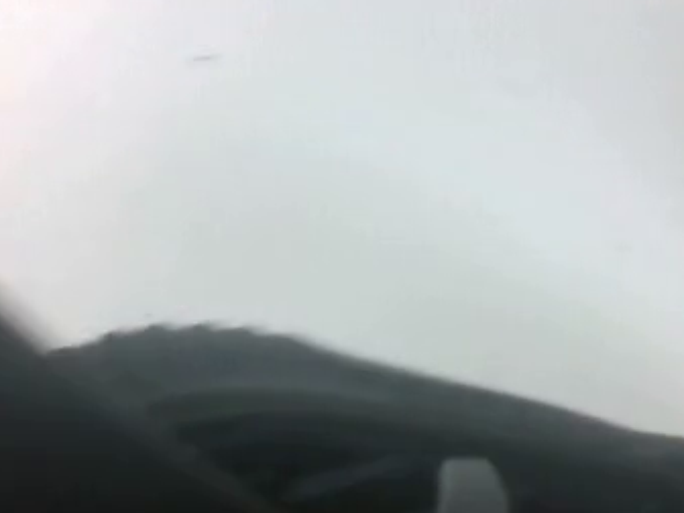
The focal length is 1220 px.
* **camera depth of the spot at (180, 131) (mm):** 451
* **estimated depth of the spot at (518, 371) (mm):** 391
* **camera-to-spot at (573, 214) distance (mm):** 402
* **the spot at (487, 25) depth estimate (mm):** 429
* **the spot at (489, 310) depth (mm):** 400
